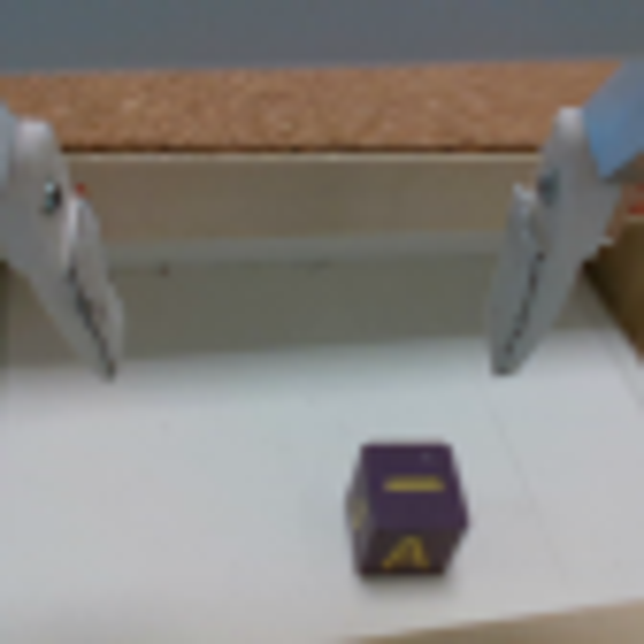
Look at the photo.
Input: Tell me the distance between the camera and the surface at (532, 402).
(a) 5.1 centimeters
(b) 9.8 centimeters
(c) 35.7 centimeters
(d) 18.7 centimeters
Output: c
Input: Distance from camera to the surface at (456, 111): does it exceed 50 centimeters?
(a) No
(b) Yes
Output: a
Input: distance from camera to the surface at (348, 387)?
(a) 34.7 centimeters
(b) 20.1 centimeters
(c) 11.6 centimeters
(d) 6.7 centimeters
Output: a
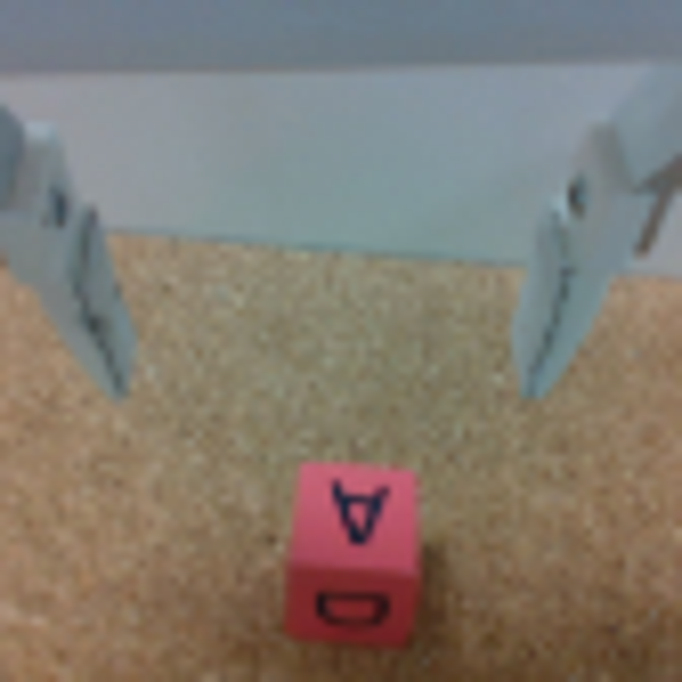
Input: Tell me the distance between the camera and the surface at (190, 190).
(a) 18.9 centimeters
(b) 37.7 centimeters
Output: b
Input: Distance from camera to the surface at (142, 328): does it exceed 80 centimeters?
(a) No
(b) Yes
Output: a
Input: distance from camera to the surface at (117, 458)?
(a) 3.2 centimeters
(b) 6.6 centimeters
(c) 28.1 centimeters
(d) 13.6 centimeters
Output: c
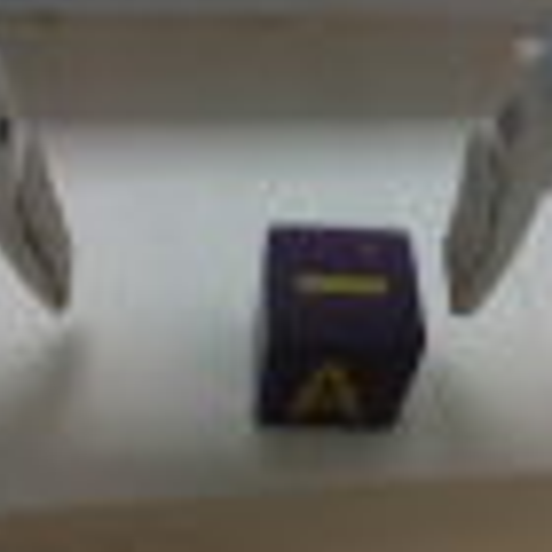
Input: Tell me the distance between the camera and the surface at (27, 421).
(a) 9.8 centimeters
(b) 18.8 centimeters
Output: b
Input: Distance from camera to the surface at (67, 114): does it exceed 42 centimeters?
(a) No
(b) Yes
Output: a
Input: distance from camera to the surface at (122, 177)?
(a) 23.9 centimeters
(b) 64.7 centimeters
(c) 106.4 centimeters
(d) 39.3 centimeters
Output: a
